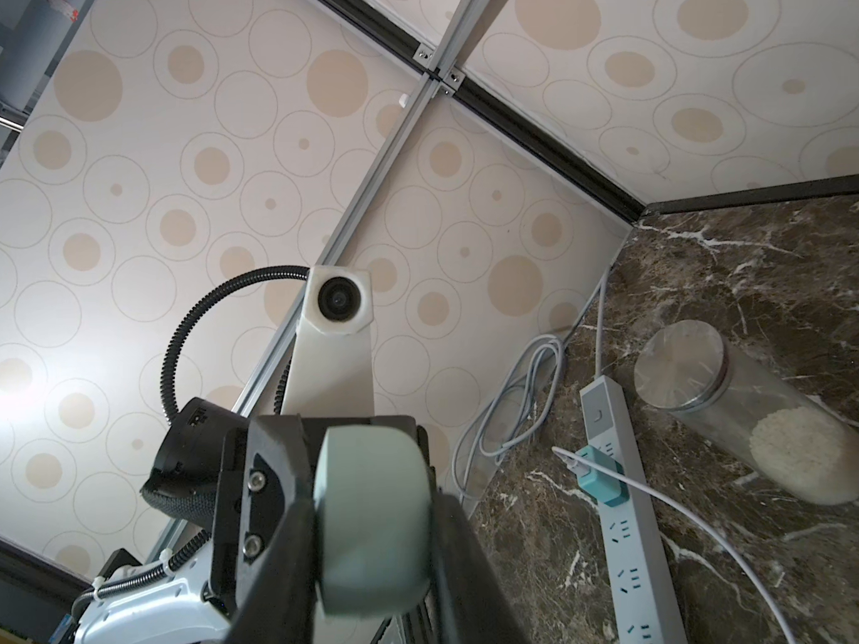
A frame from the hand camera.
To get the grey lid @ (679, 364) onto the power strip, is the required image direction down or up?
Down

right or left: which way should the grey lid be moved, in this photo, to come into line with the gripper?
Left

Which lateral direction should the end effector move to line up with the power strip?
Right

